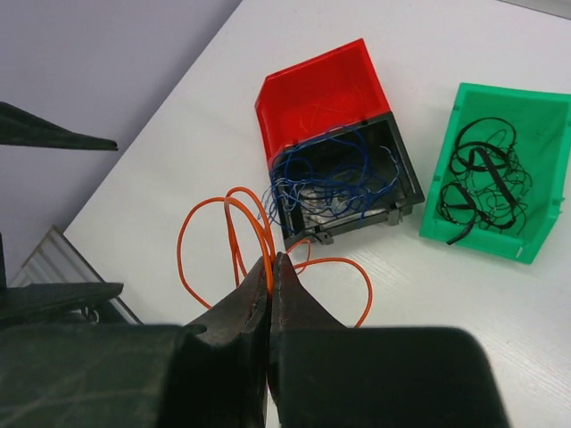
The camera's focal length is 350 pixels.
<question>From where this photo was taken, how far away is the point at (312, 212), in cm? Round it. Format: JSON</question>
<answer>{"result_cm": 49}</answer>
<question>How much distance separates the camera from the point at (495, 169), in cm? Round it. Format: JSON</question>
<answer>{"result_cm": 35}</answer>
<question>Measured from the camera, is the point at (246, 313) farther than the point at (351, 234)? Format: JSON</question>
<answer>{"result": false}</answer>
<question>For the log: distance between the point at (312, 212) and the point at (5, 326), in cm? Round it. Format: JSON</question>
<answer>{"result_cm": 37}</answer>
